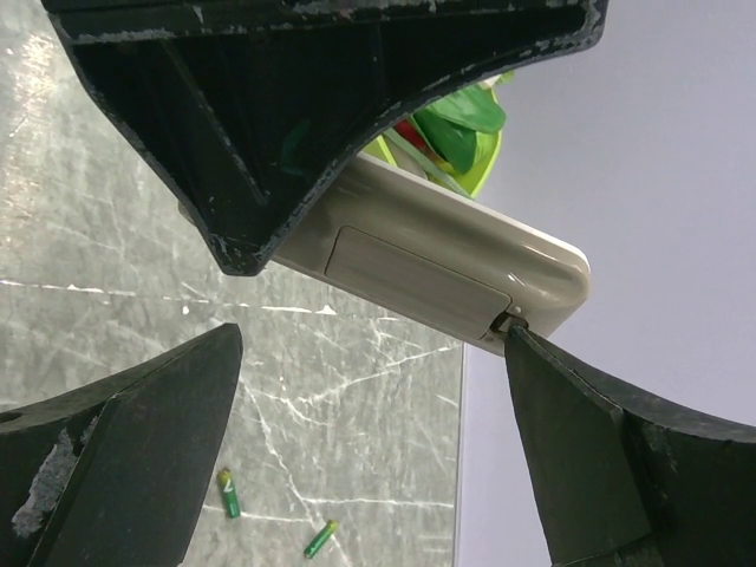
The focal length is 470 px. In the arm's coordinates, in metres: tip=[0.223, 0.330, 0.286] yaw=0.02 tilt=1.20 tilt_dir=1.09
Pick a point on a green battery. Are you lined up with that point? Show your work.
Green battery: at (225, 477)
Going straight down, the gripper lands at: (80, 328)
Gap right in the picture ≈ 0.117 m
Gap up in the picture ≈ -0.131 m
Picture right, in the arm's axes = (cos(yaw), sin(yaw)) = (cos(0.02), sin(0.02)) = (1.000, 0.020)
Picture up, in the arm's axes = (-sin(yaw), cos(yaw)) = (-0.020, 1.000)
Move = gap right · picture right + gap up · picture up = 0.117 · (1.000, 0.020) + (-0.131) · (-0.020, 1.000) = (0.120, -0.129) m
New position = tip + move = (0.223, 0.330) + (0.120, -0.129) = (0.343, 0.201) m
Length of the move = √(0.120² + (-0.129)²) = 0.176 m
Lined up (within 0.02 m)? 0.176 ≥ 0.02, so no
